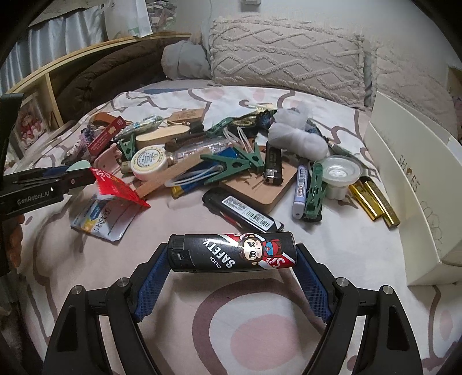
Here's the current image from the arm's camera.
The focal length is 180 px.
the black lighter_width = 2.4 cm
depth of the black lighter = 10.0 cm
